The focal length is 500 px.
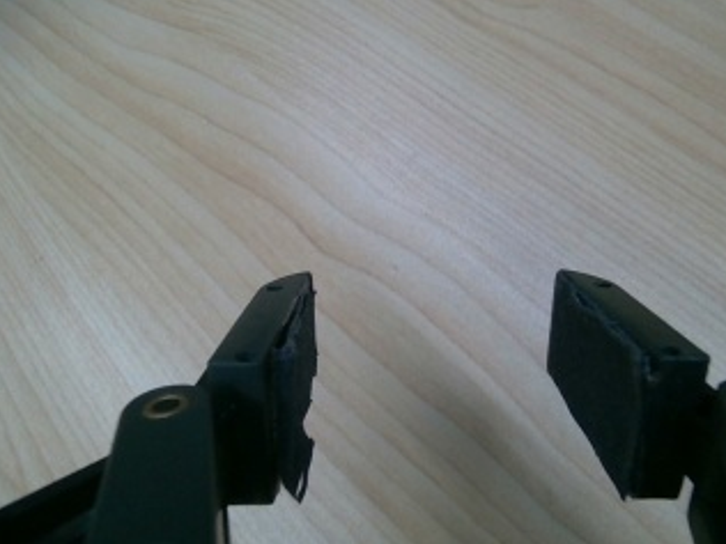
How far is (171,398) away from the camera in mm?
67

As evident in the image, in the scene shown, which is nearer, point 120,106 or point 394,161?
point 394,161

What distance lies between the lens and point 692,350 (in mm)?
66

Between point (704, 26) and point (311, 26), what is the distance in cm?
14.8

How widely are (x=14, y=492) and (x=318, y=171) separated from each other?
129 millimetres

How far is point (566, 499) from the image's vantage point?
0.406 ft

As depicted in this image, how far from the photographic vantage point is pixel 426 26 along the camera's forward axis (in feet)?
0.63

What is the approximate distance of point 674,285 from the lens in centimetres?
14.1

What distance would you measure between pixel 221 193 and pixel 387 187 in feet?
0.19

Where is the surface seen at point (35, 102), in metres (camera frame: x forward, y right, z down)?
(0.201, -0.127, -0.066)

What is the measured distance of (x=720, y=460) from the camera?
0.06 metres

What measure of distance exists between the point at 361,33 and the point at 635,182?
0.12m

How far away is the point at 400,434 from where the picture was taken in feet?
0.44

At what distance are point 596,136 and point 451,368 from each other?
0.307 ft

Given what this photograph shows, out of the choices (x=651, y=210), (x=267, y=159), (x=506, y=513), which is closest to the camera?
(x=506, y=513)

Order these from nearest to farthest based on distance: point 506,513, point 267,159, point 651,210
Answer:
point 506,513
point 651,210
point 267,159

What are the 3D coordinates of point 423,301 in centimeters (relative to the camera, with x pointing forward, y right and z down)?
(14.9, 1.8, 0.9)

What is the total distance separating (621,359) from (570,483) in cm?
6.9

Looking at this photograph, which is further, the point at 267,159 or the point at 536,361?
the point at 267,159

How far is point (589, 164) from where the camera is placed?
16.0cm

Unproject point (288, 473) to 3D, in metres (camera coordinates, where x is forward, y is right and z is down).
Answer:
(0.075, -0.011, 0.030)

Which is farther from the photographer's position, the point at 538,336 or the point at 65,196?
the point at 65,196

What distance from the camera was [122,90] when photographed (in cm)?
19.7
